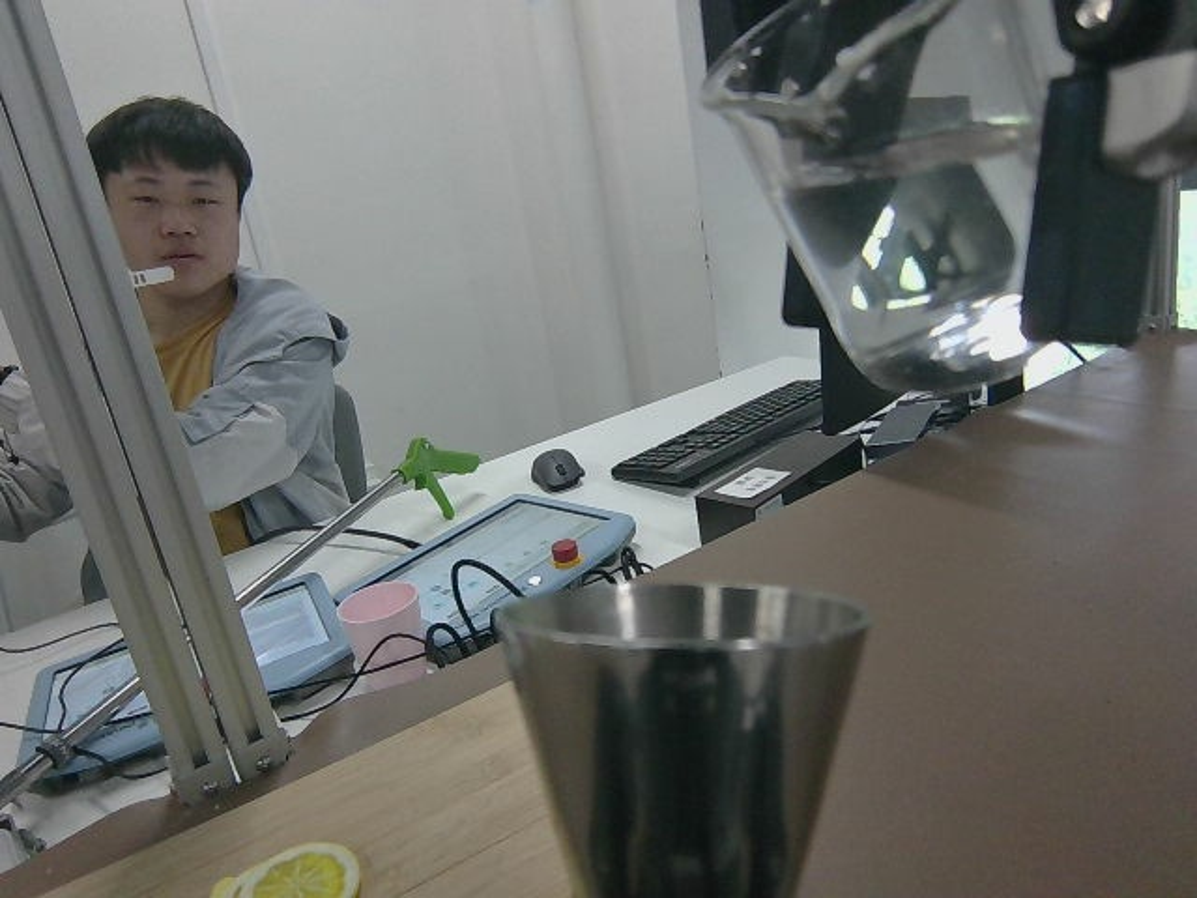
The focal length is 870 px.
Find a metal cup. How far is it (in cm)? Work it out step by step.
Location: (683, 706)
Edges: (533, 740), (833, 740)
Apparent size = 833 - 533 = 300 px
Physical size ≈ 6.0 cm
Depth = focal length · physical size / apparent size = 870 · 6.0 / 300 = 17.4 cm
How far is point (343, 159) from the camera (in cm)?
240.4
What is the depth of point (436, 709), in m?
0.58
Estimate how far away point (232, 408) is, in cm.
115.4
